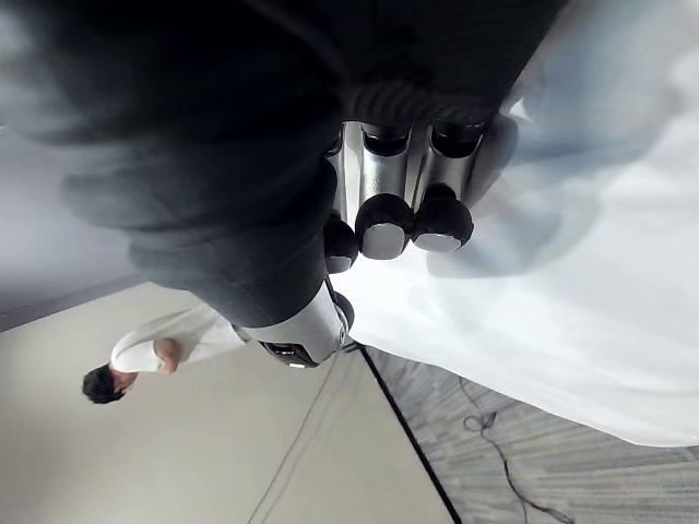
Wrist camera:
**Give the depth of the spot at pixel (193, 157) relative to the camera.
1) 48 millimetres
2) 29 millimetres**
1)

**What depth does the camera see the spot at pixel (291, 273) at?
1) 36 millimetres
2) 8 millimetres
3) 76 millimetres
4) 17 millimetres**
3)

**Of the spot at pixel (601, 243) and the spot at pixel (688, 193), which sits deeper in the scene?
1) the spot at pixel (601, 243)
2) the spot at pixel (688, 193)**
1)

